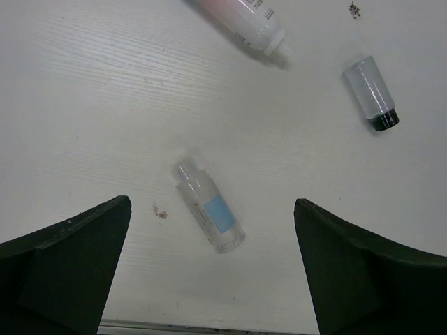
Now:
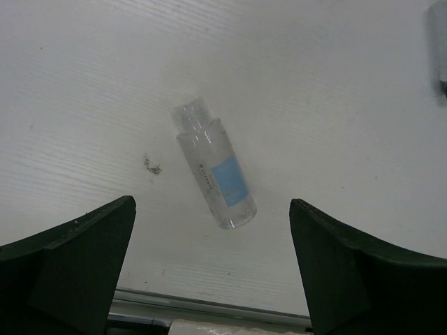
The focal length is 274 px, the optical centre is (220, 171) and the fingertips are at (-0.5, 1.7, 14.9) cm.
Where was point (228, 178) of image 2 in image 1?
[217, 211]
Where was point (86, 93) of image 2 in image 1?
[107, 164]
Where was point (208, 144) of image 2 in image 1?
[198, 187]
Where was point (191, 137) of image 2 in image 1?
[185, 184]
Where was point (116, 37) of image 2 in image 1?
[126, 123]
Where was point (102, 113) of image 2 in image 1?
[120, 177]
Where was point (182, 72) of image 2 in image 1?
[175, 140]
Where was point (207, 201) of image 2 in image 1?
[205, 232]
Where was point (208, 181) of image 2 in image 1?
[202, 215]
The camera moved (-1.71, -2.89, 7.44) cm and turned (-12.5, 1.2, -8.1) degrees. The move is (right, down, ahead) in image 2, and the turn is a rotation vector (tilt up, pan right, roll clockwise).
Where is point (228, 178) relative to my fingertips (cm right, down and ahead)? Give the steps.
Match in image 1: (217, 211)
Lens distortion: small
With the camera's turn undone = (217, 211) rotated by (12.5, -1.2, 8.1) degrees = (210, 150)
Disparity in y = 150 - 178 = -28 px
Pixels from centre = 150 - 171 = -21 px
Depth = (focal length * move down - pixels from centre * move ahead) / disparity = (274 * (-2.89) - (-21) * 7.44) / (-28) = (-791.86 - (-156.24)) / (-28) = -635.62 / (-28) = 22.7 cm
Right of the camera = (x - centre x) * depth / focal length = (228 - 220) * 22.7 / 274 = 0.7 cm
Down from the camera = (y - centre y) * depth / focal length = (178 - 171) * 22.7 / 274 = 0.6 cm
Offset = (right, down, depth) - fingertips = (0.7, 0.6, 22.7) - (-0.5, 1.7, 14.9) = (1.2, -1.1, 7.8) cm
Is that point where the fingertips would close? no
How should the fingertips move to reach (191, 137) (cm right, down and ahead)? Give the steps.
Match in image 1: (185, 184)
Lens distortion: small
With the camera's turn undone = (185, 184) rotated by (12.5, -1.2, 8.1) degrees = (181, 118)
Disparity in y = 118 - 137 = -19 px
Pixels from centre = 118 - 171 = -53 px
Depth = (focal length * move down - pixels from centre * move ahead) / disparity = (274 * (-2.89) - (-53) * 7.44) / (-19) = (-791.86 - (-394.32)) / (-19) = -397.54 / (-19) = 20.9 cm
Right of the camera = (x - centre x) * depth / focal length = (191 - 220) * 20.9 / 274 = -2.2 cm
Down from the camera = (y - centre y) * depth / focal length = (137 - 171) * 20.9 / 274 = -2.6 cm
Offset = (right, down, depth) - fingertips = (-2.2, -2.6, 20.9) - (-0.5, 1.7, 14.9) = (-1.7, -4.3, 6.0) cm
Is that point where the fingertips would close? no
